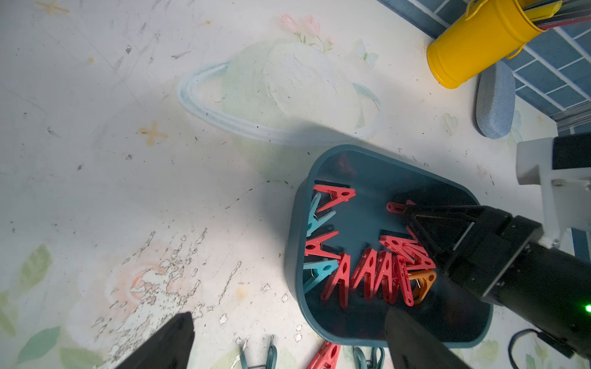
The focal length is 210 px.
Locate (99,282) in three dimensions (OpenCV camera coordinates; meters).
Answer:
(-0.157, 0.067, 0.171)

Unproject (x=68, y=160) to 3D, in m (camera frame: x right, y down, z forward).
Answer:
(-0.189, -0.028, 0.176)

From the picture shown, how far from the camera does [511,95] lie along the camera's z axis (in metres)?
0.379

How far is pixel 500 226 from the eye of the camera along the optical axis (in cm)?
15.2

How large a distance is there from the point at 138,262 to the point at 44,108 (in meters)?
0.147

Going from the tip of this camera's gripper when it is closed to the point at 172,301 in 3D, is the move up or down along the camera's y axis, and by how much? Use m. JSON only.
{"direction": "down", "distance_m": 0.038}

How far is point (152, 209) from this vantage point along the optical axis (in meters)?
0.192

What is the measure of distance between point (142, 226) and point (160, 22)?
203 millimetres

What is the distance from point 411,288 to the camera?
0.879ft

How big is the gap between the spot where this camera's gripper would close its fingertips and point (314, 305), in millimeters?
141

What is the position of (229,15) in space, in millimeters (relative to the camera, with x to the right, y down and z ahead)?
(-72, -204, 251)

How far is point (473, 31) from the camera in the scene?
30.3 cm

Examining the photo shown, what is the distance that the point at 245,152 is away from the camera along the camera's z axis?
23.0 centimetres

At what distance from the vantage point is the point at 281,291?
0.721 ft

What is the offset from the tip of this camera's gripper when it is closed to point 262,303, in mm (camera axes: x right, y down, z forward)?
(-28, 53, 117)

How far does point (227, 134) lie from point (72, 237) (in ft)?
0.512

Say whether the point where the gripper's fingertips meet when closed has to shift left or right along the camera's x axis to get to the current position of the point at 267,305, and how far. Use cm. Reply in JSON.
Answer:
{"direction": "left", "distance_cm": 2.3}

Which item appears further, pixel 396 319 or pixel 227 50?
pixel 227 50

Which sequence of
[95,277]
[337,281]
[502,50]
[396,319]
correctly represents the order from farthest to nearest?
[502,50]
[337,281]
[95,277]
[396,319]

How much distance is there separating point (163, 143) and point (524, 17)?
1.519 feet

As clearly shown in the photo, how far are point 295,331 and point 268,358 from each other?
34 millimetres

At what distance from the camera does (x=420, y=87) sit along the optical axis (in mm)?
355

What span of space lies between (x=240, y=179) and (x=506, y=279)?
0.761 ft

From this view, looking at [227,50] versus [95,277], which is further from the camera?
[227,50]

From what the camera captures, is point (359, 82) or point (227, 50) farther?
point (359, 82)

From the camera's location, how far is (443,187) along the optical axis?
0.799 ft

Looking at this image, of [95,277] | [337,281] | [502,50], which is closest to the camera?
[95,277]
